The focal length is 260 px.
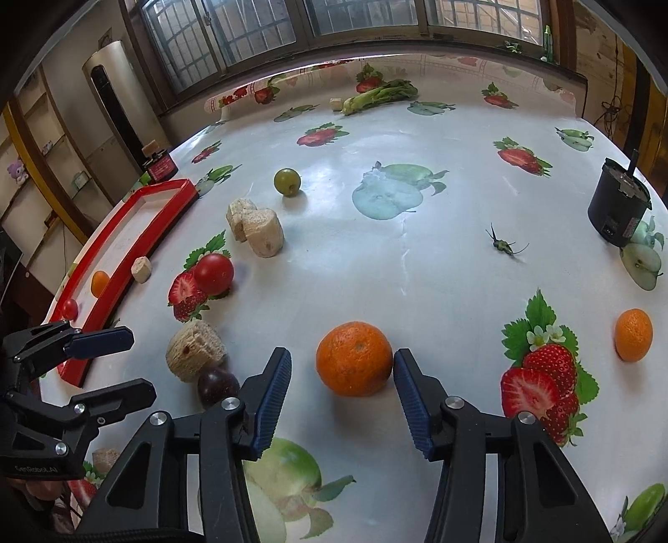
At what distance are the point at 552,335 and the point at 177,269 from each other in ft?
1.014

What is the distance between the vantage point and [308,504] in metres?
0.095

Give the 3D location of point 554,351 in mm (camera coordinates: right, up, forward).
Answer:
(125, -38, 108)

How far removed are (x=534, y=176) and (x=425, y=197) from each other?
139 mm

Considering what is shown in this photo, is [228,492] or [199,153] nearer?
[228,492]

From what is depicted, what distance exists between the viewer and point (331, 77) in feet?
1.400

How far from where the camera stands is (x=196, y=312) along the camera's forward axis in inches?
7.05

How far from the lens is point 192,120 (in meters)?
1.397

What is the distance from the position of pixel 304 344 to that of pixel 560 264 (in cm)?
19.0

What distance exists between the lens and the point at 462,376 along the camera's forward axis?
0.386ft

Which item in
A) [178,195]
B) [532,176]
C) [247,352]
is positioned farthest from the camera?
[178,195]

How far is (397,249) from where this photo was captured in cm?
17.3

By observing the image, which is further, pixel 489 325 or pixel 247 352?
pixel 247 352

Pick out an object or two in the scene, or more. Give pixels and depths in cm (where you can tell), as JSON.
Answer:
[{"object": "black cylinder", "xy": [619, 209]}, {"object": "leafy vegetable", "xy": [378, 97], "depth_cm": 35.1}]

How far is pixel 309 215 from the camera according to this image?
0.697ft

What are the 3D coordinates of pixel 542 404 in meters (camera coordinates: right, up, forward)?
(0.108, -0.062, 0.095)

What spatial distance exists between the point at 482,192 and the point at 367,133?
0.583ft

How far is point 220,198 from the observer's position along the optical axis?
0.272m
